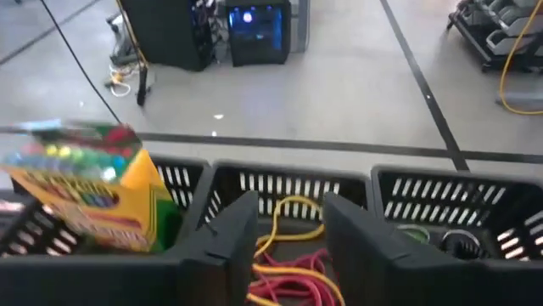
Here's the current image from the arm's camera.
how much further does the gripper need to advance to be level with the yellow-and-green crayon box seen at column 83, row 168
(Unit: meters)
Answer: ~0.030 meters.
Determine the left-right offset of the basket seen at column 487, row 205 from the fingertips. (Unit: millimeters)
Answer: Right: 146 millimeters.
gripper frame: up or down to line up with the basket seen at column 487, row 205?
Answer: Down.
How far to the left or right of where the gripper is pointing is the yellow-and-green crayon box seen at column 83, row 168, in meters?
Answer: Left: 0.104 meters.
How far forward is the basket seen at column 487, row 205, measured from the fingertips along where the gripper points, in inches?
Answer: ~2.9 inches.
